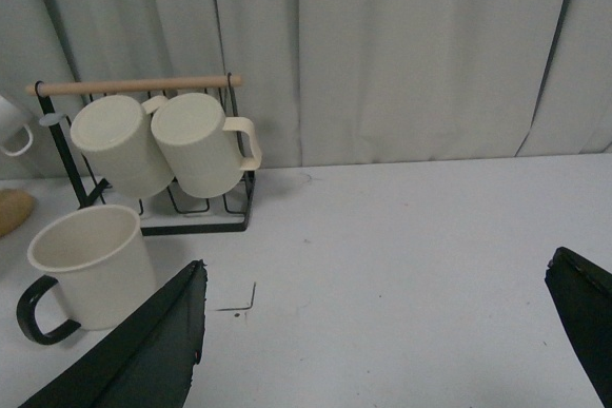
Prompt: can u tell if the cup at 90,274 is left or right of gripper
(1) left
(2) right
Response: 1

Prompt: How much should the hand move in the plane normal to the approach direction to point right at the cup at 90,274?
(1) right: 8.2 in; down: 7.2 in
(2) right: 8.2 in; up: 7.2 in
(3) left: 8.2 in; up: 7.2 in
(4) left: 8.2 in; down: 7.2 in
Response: 4

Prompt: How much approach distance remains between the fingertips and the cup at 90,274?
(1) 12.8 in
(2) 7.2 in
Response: 2

